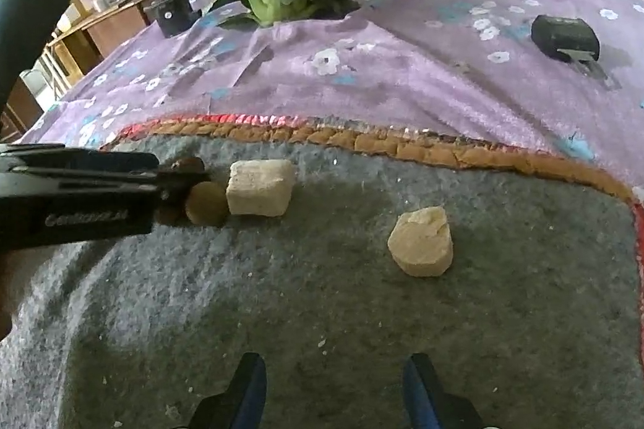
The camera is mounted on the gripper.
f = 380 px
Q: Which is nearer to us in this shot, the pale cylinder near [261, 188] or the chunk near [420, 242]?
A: the chunk
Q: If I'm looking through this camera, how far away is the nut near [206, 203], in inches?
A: roughly 7 inches
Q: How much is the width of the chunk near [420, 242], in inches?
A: roughly 1 inch
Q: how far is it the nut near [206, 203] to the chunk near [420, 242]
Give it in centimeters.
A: roughly 11 centimeters
